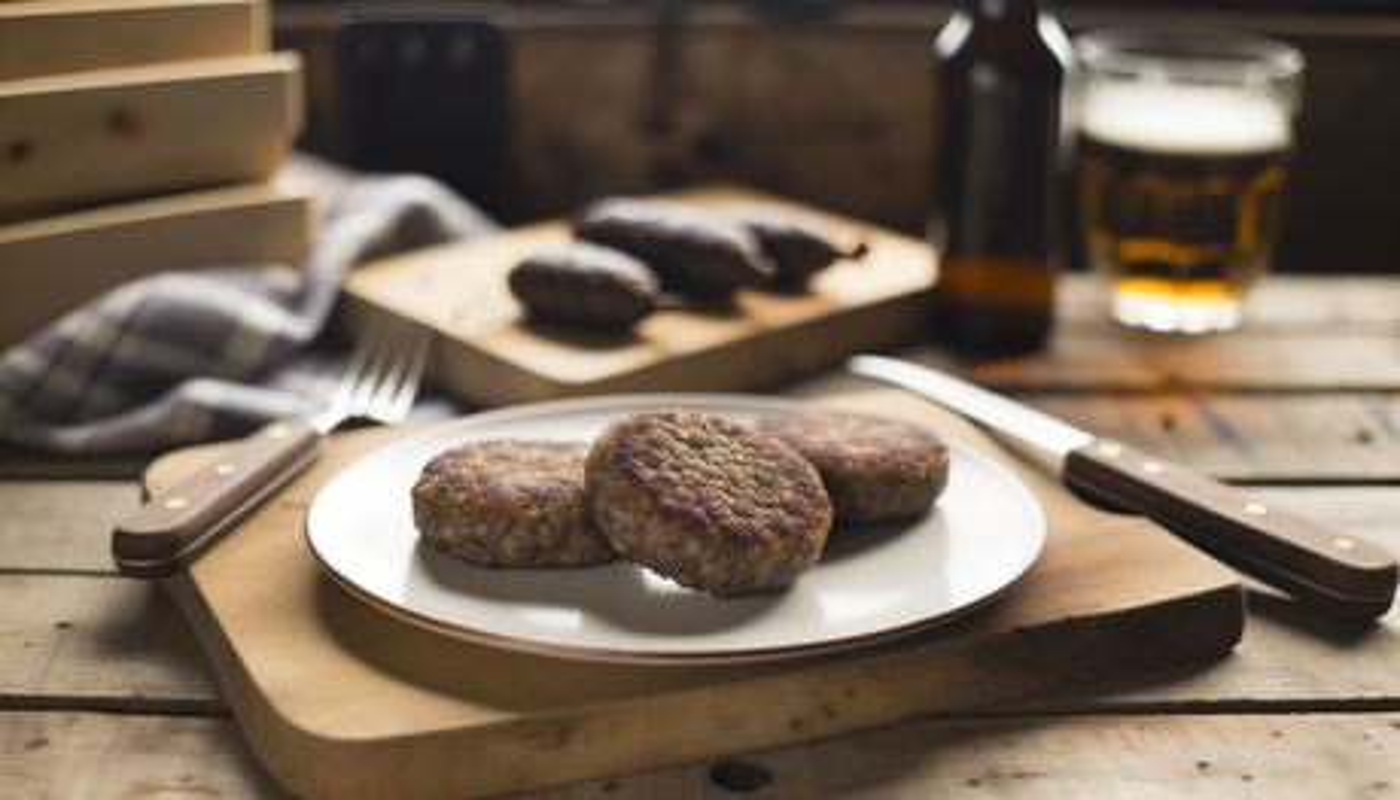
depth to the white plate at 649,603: 59.1 centimetres
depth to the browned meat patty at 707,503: 59.0 centimetres
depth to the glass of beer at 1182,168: 88.1 centimetres
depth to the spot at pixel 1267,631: 64.3 centimetres
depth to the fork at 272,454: 68.6 centimetres
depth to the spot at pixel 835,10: 119.3 centimetres
